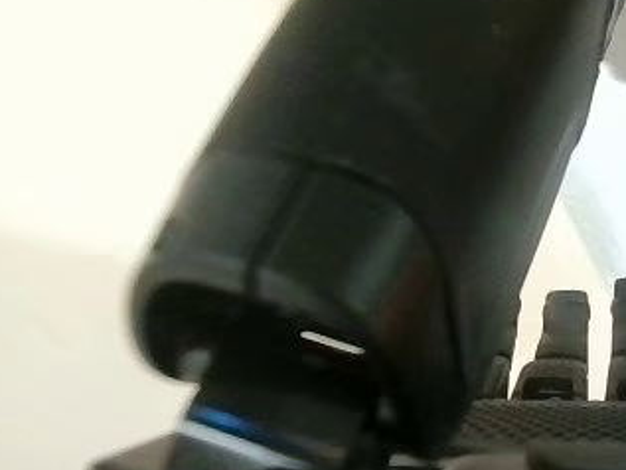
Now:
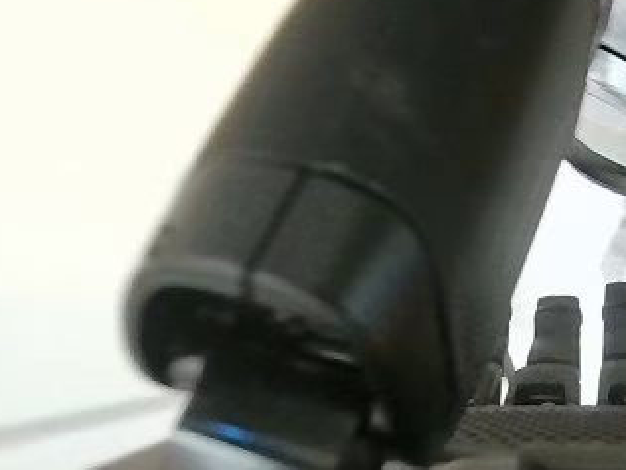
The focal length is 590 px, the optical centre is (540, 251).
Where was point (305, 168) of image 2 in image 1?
on the gripper
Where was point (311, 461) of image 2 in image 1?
on the gripper
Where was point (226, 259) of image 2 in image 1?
on the gripper
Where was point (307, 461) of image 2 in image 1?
on the gripper
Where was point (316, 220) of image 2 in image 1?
on the gripper
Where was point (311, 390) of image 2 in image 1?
on the gripper
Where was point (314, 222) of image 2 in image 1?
on the gripper
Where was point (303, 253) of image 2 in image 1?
on the gripper
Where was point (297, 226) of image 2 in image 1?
on the gripper
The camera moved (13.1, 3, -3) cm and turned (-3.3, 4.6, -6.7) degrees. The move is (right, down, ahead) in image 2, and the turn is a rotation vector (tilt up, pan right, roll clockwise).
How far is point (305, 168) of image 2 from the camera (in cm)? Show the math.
Same point in image 1: it moves with the camera, so can't triangulate
Estimated depth ≈ 5.5 cm
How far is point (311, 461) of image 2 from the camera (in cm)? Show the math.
Same point in image 1: it moves with the camera, so can't triangulate
Estimated depth ≈ 5.4 cm
